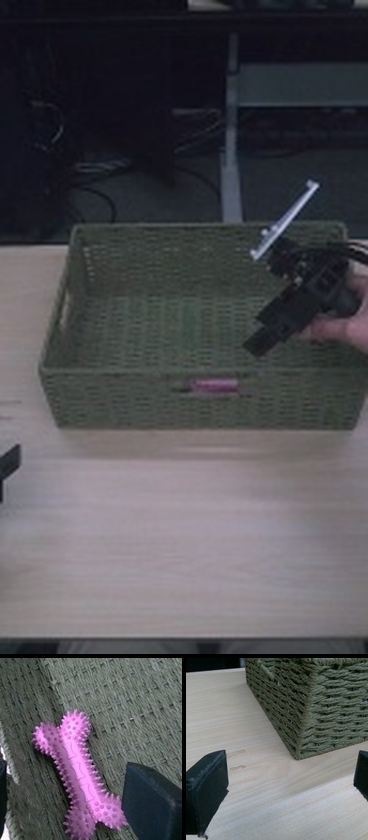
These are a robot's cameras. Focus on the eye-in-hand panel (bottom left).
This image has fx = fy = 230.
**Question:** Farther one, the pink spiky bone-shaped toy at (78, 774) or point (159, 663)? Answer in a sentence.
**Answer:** Point (159, 663) is the more distant one.

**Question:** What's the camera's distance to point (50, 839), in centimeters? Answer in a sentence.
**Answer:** It's 21.2 centimetres away.

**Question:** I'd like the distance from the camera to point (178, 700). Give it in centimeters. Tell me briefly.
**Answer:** Maybe 26.0 centimetres.

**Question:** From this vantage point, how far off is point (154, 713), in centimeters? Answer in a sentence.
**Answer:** I'd estimate 25.6 centimetres.

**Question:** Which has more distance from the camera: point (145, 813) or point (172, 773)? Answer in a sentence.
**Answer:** Point (172, 773) is further.

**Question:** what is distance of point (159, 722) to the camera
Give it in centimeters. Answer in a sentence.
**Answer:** I'd say 25.4 centimetres.

